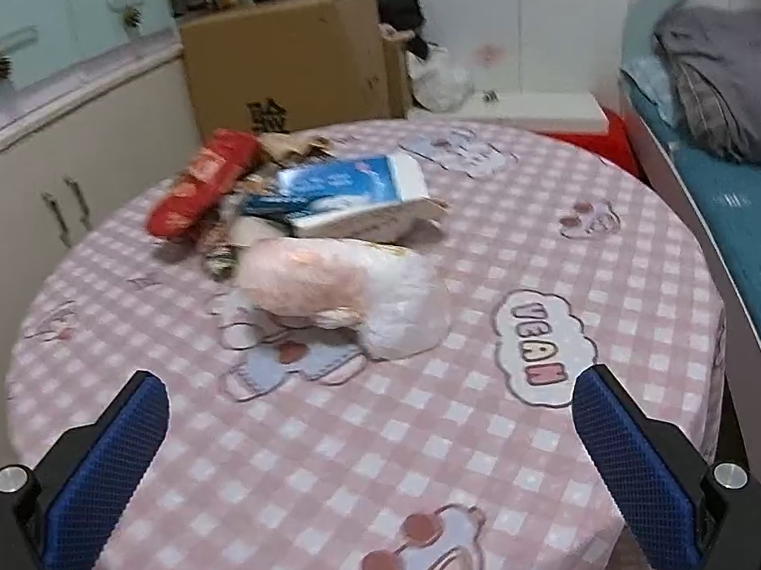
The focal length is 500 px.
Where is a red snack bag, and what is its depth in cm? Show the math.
Pixel: (201, 190)
Opposite edges: (155, 238), (250, 132)
Size in the image = sqrt((250 - 155)^2 + (238 - 132)^2) = 142 px
True size: about 12.0 cm
Distance = focal length * true size / size in the image = 500 * 12.0 / 142 = 42.3 cm
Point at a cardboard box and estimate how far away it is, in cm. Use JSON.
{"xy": [287, 60], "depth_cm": 112.6}
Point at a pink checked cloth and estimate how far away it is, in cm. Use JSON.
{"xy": [368, 462], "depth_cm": 22.4}
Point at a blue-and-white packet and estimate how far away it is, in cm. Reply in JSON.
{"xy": [356, 187], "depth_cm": 38.9}
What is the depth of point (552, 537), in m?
0.174
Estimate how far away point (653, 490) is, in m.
0.072
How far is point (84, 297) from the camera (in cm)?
37.4
